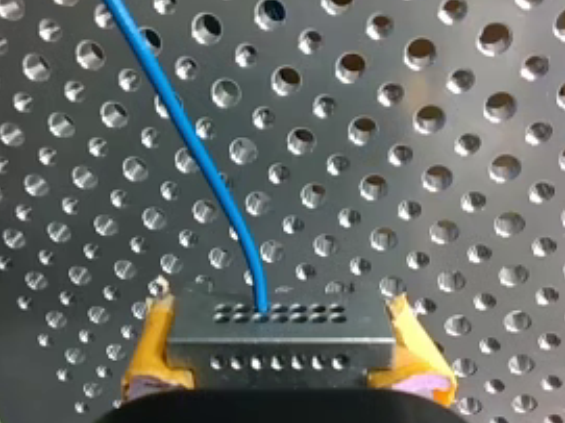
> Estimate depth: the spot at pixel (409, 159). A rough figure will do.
20cm.
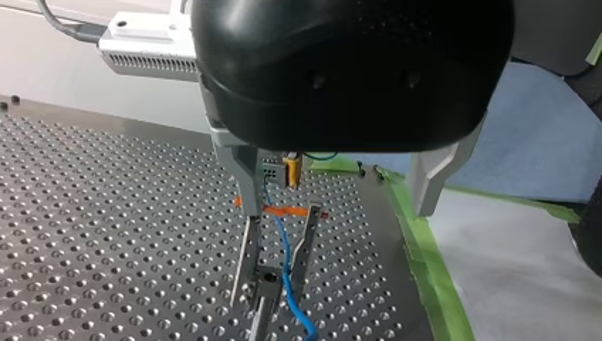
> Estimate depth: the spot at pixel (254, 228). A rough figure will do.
19cm.
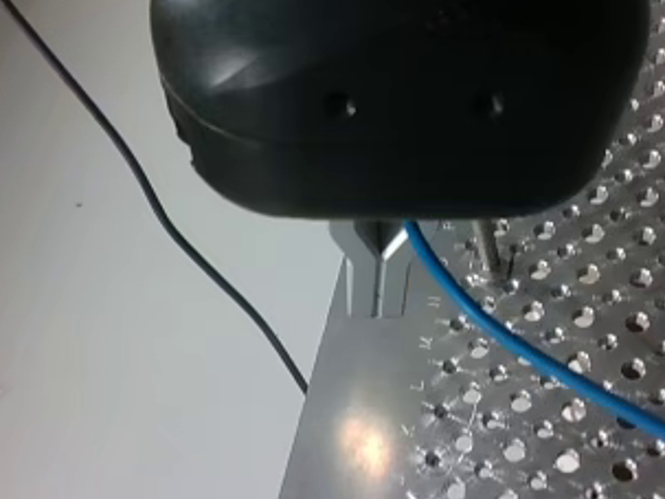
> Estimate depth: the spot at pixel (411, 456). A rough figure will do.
27cm.
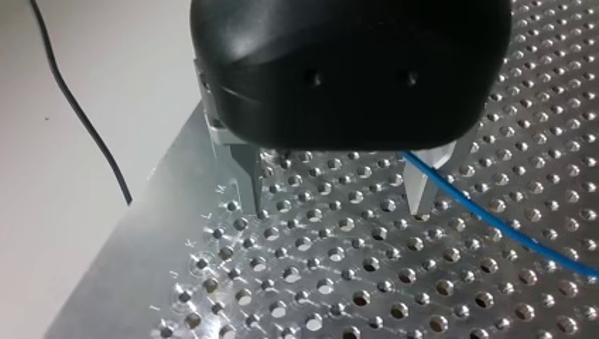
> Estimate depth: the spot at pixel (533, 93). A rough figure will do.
30cm.
